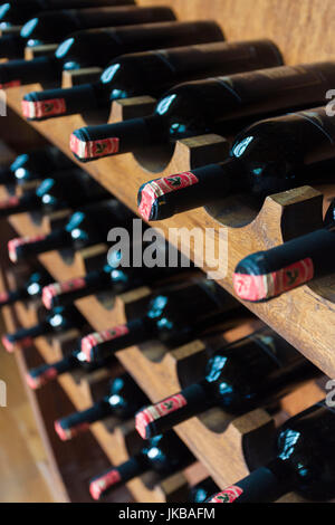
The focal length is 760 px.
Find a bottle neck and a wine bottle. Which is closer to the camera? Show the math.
Bottle neck: pixel (189, 190), depth ≈ 59.7 cm
Wine bottle: pixel (155, 74), depth ≈ 77.3 cm
Compare the depths: 59.7 < 77.3
Closer: bottle neck
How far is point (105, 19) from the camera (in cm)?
90.7
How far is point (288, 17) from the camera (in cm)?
81.9
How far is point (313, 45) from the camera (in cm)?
80.0
